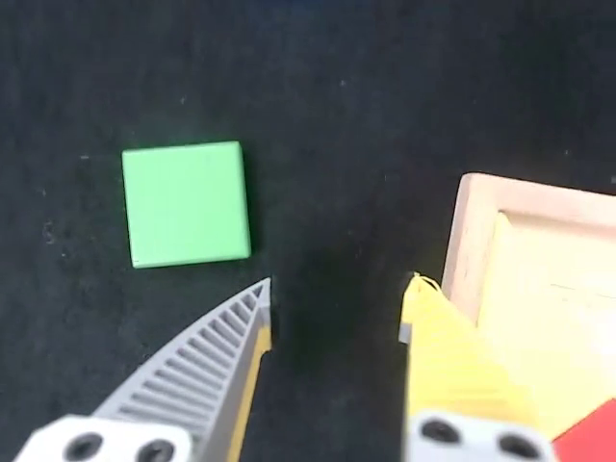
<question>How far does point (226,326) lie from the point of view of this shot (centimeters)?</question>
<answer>about 10.6cm</answer>
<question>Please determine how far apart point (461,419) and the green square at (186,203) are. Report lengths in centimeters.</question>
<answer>about 9.2cm</answer>
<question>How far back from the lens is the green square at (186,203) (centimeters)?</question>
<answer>about 13.1cm</answer>
